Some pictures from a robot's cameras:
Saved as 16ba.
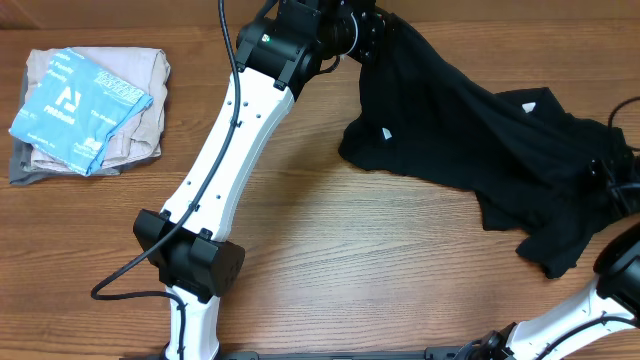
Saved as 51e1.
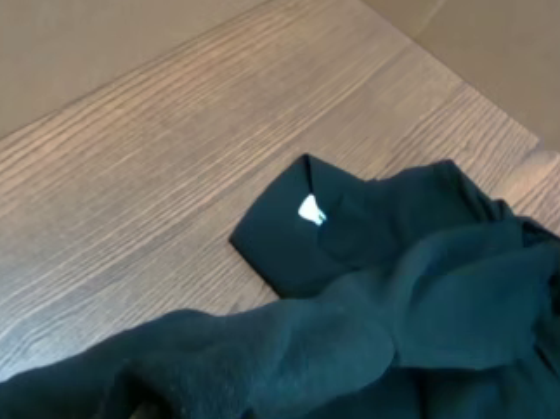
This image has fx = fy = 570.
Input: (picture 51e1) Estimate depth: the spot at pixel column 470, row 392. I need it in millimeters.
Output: roughly 494 millimeters
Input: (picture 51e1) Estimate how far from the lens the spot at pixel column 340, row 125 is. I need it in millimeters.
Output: roughly 670 millimeters
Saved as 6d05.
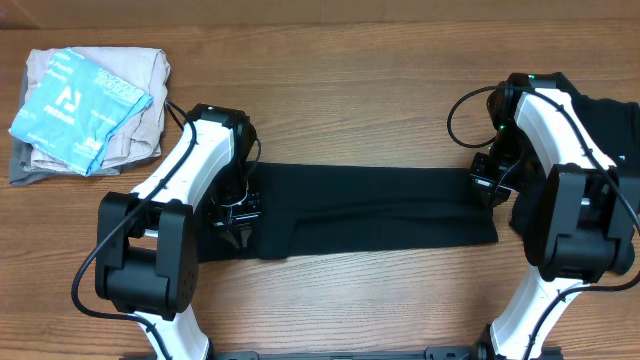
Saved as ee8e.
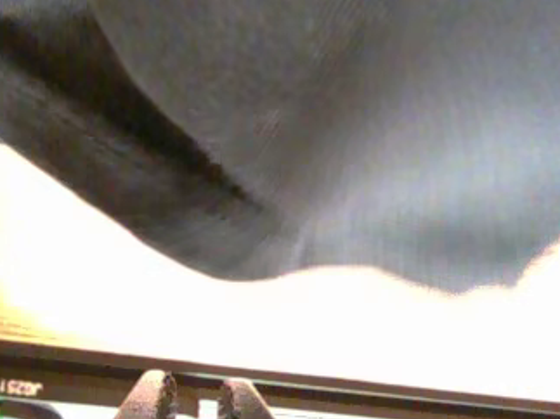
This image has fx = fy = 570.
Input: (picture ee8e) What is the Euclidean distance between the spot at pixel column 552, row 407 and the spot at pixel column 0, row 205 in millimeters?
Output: roughly 307 millimeters
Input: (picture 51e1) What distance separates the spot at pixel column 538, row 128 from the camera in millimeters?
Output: roughly 796 millimeters
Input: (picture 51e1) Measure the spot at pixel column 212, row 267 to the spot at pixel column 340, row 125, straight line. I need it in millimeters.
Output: roughly 259 millimeters
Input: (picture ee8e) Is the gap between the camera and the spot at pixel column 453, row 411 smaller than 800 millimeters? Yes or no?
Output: yes
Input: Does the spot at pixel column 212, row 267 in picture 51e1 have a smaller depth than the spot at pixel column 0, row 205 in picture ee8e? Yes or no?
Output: no
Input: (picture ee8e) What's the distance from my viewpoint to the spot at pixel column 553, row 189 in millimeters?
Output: roughly 163 millimeters
